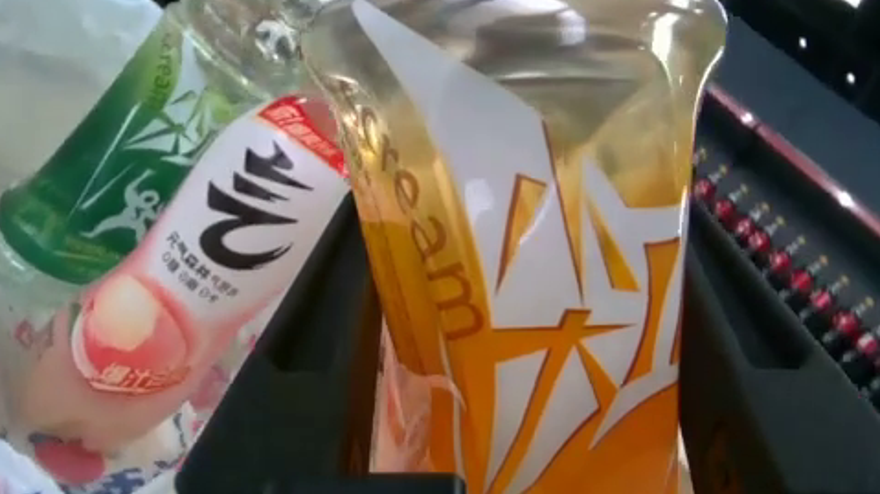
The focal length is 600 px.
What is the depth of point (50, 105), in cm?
33.5
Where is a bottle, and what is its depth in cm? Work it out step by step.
Location: (147, 327)
Opposite edges: (144, 237), (240, 325)
Apparent size = sqrt((240 - 144)^2 + (325 - 237)^2) = 130 px
Actual size: about 5.3 cm
Depth = focal length * actual size / apparent size = 600 * 5.3 / 130 = 24.5 cm
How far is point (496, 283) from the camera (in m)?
0.080
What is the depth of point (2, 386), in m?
0.250
